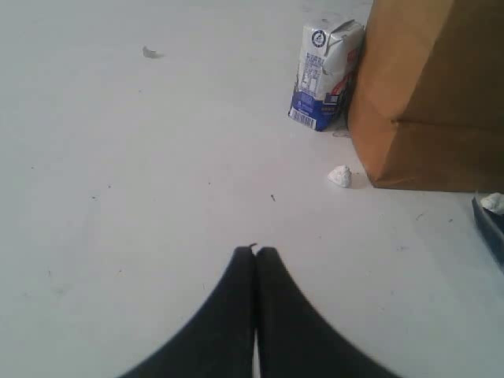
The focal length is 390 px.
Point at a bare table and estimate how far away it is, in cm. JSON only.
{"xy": [119, 157], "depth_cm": 34.6}
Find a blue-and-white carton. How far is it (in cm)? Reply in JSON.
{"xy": [324, 75], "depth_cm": 36.3}
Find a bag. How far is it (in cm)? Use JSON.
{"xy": [433, 94], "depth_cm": 27.2}
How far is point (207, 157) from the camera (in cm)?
35.7
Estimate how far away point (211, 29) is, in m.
0.57
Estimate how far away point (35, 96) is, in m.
0.41
